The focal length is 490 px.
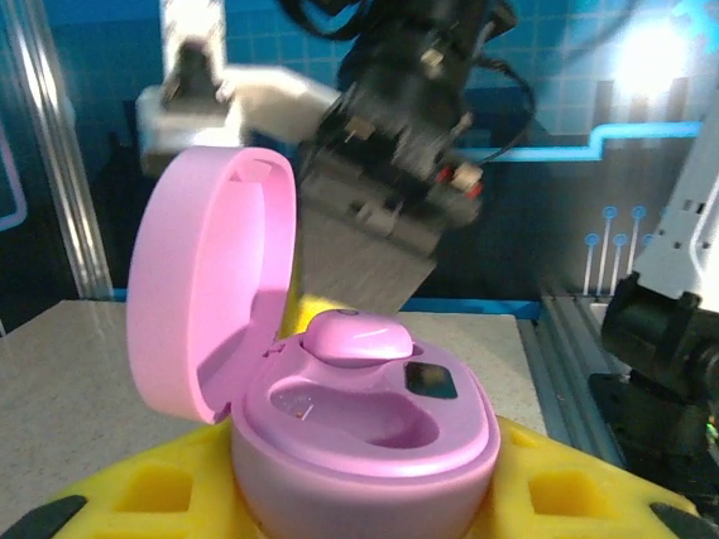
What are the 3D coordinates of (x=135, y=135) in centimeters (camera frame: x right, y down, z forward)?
(-33.7, -20.2, 73.5)

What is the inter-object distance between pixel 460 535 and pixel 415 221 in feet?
0.45

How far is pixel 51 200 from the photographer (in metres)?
0.76

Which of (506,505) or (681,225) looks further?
(681,225)

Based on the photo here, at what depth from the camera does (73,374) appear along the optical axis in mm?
580

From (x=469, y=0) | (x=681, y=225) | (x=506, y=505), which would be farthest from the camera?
(x=681, y=225)

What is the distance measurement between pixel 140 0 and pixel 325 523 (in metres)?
0.78

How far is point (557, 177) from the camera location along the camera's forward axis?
2.168 ft

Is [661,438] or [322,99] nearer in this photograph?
[322,99]

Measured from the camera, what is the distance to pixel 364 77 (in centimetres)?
20.3

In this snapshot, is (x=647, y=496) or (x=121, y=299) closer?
(x=647, y=496)

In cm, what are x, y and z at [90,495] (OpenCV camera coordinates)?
(-3.4, 2.8, 6.1)

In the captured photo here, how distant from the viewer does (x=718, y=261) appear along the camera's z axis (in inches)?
13.27

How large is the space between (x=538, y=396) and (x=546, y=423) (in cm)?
4.9

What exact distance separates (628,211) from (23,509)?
0.74 meters

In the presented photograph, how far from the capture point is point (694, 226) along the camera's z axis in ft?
1.13

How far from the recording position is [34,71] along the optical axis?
696 mm

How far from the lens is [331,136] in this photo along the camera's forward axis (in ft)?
0.59

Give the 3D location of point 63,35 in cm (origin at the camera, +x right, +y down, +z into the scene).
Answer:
(-42.4, -33.5, 69.5)

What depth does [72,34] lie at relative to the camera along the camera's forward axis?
69.3 centimetres

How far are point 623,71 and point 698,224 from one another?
0.35 metres

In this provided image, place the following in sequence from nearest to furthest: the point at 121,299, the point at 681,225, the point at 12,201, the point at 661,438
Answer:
1. the point at 681,225
2. the point at 661,438
3. the point at 12,201
4. the point at 121,299

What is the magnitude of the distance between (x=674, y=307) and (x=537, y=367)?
0.765ft
